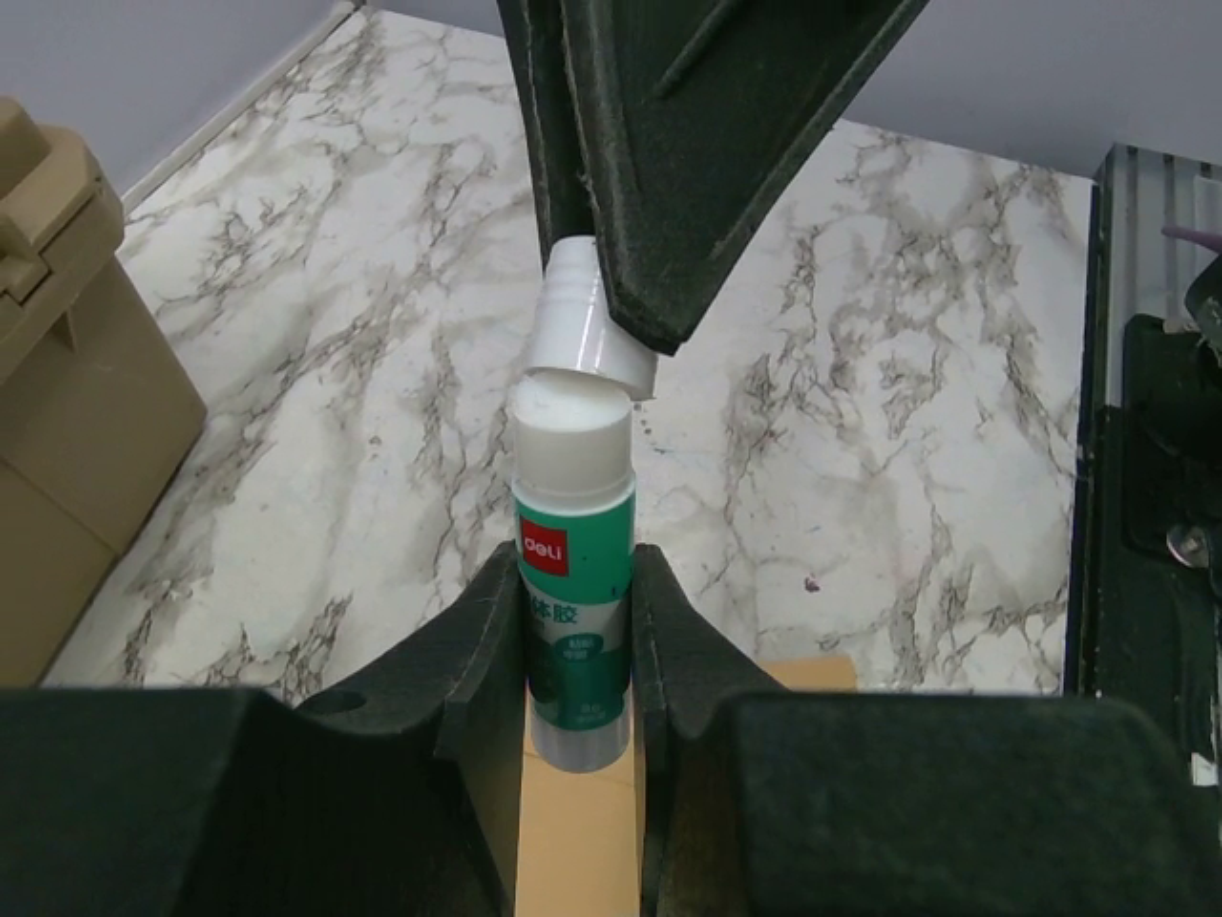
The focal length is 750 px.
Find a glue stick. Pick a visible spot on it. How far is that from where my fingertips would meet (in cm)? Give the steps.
Where the fingertips would meet: at (583, 562), depth ≈ 14.9 cm
Glue stick: at (587, 367), depth ≈ 10.5 cm
Ahead = object depth − fingertip depth = 10.5 − 14.9 = -4.4 cm
Right of the fingertips ≈ 0.2 cm
Down from the fingertips ≈ -3.3 cm
Straight-line distance = √(ahead² + right² + down²) = √((-4.4)² + 0.2² + (-3.3)²) = 5.5 cm
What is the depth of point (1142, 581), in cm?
42.3
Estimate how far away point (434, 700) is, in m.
0.07
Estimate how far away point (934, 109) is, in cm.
66.5
